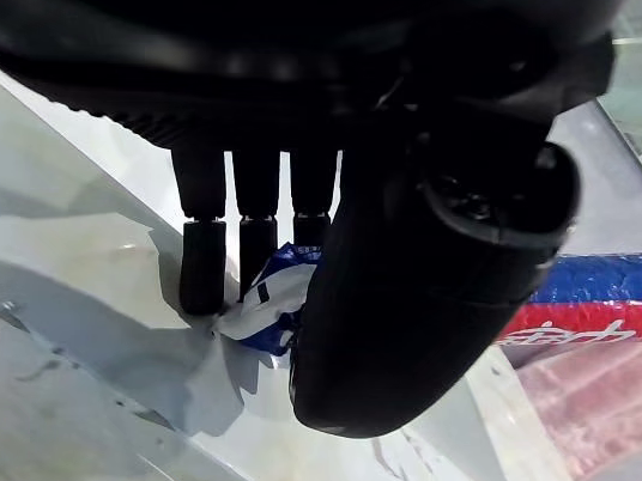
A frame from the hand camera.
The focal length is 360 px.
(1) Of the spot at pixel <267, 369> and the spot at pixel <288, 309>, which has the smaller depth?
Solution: the spot at pixel <288, 309>
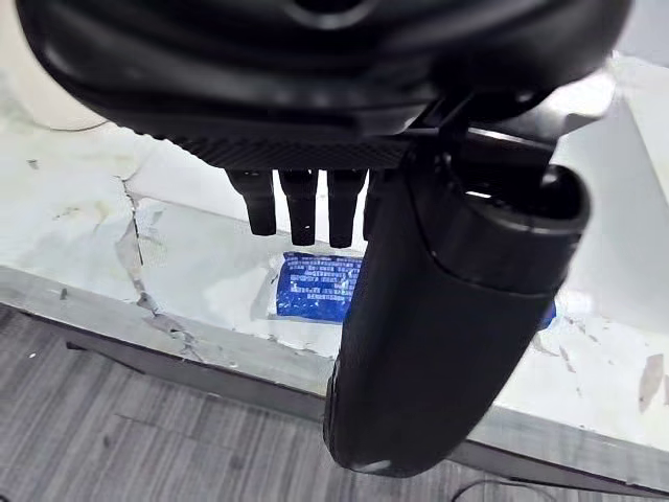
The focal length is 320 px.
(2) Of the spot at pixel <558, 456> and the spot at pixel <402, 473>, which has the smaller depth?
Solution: the spot at pixel <402, 473>
